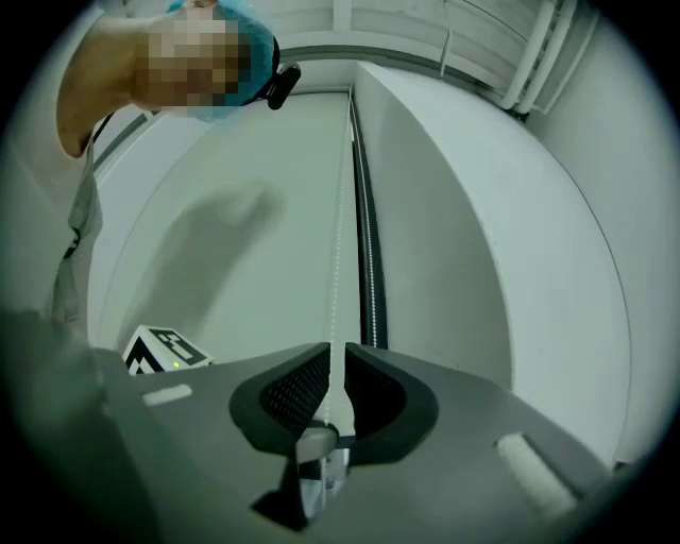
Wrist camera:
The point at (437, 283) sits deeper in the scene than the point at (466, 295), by four centimetres.
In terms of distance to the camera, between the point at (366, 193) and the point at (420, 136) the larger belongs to the point at (366, 193).
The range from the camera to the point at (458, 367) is eleven centimetres.
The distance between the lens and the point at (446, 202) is eleven centimetres.
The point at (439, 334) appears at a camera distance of twelve centimetres.
